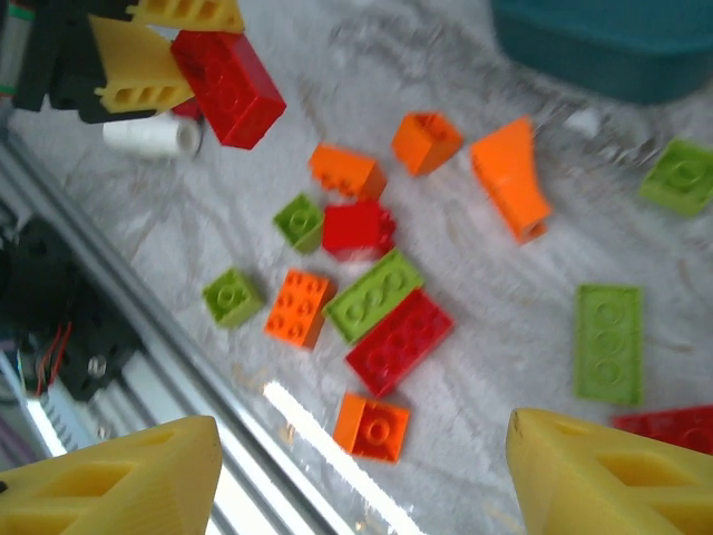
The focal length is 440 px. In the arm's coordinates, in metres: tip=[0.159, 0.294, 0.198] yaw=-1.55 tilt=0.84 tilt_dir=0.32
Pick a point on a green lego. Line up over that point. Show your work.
Green lego: pixel (680, 183)
Going straight down, the gripper lands at: (462, 427)
Offset right in the image: about 0.133 m
Offset up in the image: about 0.122 m
Image right, in the arm's axes = (cos(yaw), sin(yaw)) = (cos(-1.55), sin(-1.55)) = (0.021, -1.000)
Image up, in the arm's axes = (-sin(yaw), cos(yaw)) = (1.000, 0.021)
Move = offset right * image right + offset up * image up = 0.133 * (0.021, -1.000) + 0.122 * (1.000, 0.021) = (0.125, -0.130) m
Goal = tip + move = (0.159, 0.294) + (0.125, -0.130) = (0.284, 0.164) m
Length of the move = sqrt(0.125^2 + (-0.130)^2) = 0.180 m
Lined up to begin with (within 0.02 m)? 0.180 >= 0.02, so no
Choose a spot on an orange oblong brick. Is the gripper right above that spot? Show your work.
Orange oblong brick: pixel (295, 320)
Going straight down, the gripper lands at: (462, 427)
Offset right in the image: about -0.099 m
Offset up in the image: about 0.069 m
Image right, in the arm's axes = (cos(yaw), sin(yaw)) = (cos(-1.55), sin(-1.55)) = (0.021, -1.000)
Image up, in the arm's axes = (-sin(yaw), cos(yaw)) = (1.000, 0.021)
Move = offset right * image right + offset up * image up = -0.099 * (0.021, -1.000) + 0.069 * (1.000, 0.021) = (0.067, 0.100) m
Goal = tip + move = (0.159, 0.294) + (0.067, 0.100) = (0.226, 0.394) m
Length of the move = sqrt(0.067^2 + 0.100^2) = 0.120 m
Lined up (within 0.02 m)? 0.120 >= 0.02, so no
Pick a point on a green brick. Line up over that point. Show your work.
Green brick: pixel (607, 351)
Going straight down, the gripper lands at: (462, 427)
Offset right in the image: about 0.083 m
Offset up in the image: about 0.037 m
Image right, in the arm's axes = (cos(yaw), sin(yaw)) = (cos(-1.55), sin(-1.55)) = (0.021, -1.000)
Image up, in the arm's axes = (-sin(yaw), cos(yaw)) = (1.000, 0.021)
Move = offset right * image right + offset up * image up = 0.083 * (0.021, -1.000) + 0.037 * (1.000, 0.021) = (0.039, -0.082) m
Goal = tip + move = (0.159, 0.294) + (0.039, -0.082) = (0.198, 0.212) m
Length of the move = sqrt(0.039^2 + (-0.082)^2) = 0.091 m
Lined up to begin with (within 0.02 m)? 0.091 >= 0.02, so no
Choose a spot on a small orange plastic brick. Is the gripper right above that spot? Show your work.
Small orange plastic brick: pixel (504, 156)
Going straight down, the gripper lands at: (462, 427)
Offset right in the image: about 0.044 m
Offset up in the image: about 0.153 m
Image right, in the arm's axes = (cos(yaw), sin(yaw)) = (cos(-1.55), sin(-1.55)) = (0.021, -1.000)
Image up, in the arm's axes = (-sin(yaw), cos(yaw)) = (1.000, 0.021)
Move = offset right * image right + offset up * image up = 0.044 * (0.021, -1.000) + 0.153 * (1.000, 0.021) = (0.154, -0.041) m
Goal = tip + move = (0.159, 0.294) + (0.154, -0.041) = (0.313, 0.253) m
Length of the move = sqrt(0.154^2 + (-0.041)^2) = 0.159 m
Lined up (within 0.02 m)? 0.159 >= 0.02, so no
